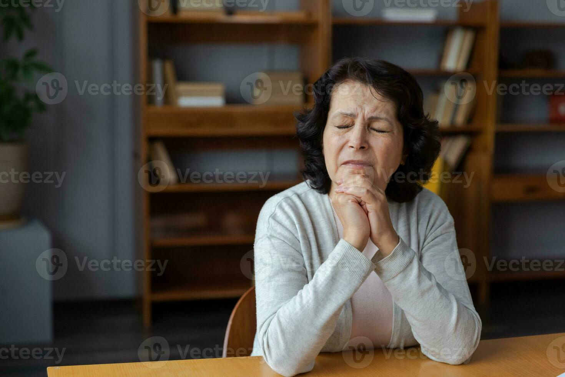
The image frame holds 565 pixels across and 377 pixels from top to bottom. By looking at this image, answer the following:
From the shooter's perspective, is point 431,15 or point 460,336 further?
point 431,15

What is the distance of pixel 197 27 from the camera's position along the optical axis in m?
3.87

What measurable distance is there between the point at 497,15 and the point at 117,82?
2.42m

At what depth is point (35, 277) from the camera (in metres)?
3.28

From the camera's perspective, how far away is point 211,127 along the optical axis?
11.9ft

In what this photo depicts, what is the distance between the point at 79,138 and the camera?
153 inches

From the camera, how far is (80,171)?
154 inches

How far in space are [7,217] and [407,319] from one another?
270 centimetres

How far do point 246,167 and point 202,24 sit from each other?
37.3 inches

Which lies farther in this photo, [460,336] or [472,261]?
[472,261]

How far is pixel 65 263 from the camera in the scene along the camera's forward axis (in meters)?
3.94

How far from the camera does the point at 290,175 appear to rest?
4.09 meters

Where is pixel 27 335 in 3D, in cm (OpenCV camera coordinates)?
(-135, 78, 329)

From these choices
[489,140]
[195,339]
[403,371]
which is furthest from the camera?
[489,140]

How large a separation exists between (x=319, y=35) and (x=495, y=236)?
6.59 ft

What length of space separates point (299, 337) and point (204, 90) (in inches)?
104

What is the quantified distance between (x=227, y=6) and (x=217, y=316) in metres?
1.94

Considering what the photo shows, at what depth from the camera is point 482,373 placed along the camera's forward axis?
1.22 metres

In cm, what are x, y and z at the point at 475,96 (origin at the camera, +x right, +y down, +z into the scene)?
(125, -60, 402)

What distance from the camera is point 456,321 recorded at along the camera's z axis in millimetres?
1279

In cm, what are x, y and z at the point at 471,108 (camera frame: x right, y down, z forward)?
(123, -52, 404)

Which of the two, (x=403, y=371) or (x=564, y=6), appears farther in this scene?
(x=564, y=6)

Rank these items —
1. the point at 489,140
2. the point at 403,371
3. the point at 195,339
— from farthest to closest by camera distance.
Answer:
1. the point at 489,140
2. the point at 195,339
3. the point at 403,371
